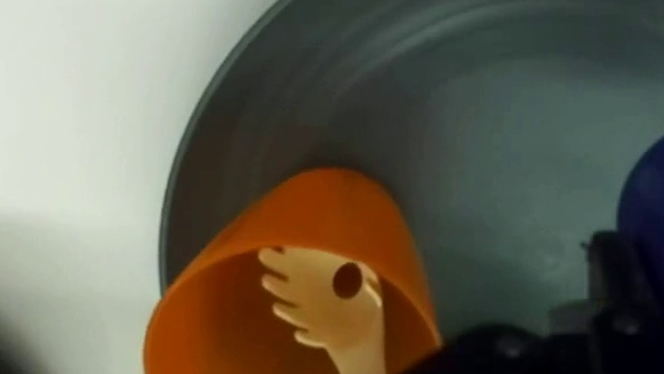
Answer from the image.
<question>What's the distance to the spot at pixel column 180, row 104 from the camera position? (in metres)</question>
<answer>0.300 m.</answer>
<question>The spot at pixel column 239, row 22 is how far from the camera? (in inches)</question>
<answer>11.3 in.</answer>
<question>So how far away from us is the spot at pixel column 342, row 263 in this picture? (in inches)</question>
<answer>11.7 in.</answer>
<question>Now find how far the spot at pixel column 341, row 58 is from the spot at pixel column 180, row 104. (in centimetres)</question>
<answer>6.1 cm.</answer>
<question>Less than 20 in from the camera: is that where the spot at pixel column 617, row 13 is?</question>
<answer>Yes.</answer>
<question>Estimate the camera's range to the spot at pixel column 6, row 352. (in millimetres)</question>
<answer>353 mm.</answer>
